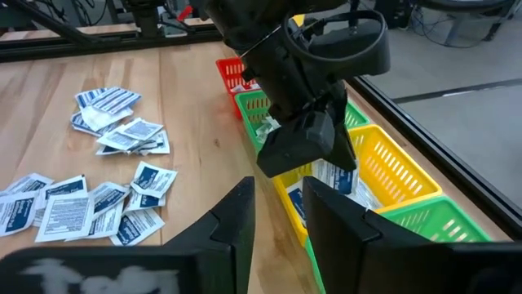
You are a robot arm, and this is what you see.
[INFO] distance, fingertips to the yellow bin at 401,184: 24.2 centimeters
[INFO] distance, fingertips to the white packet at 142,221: 23.3 centimeters
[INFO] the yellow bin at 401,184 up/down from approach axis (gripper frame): down 9.0 centimeters
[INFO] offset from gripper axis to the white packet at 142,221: left 13.9 centimeters; down 12.2 centimeters
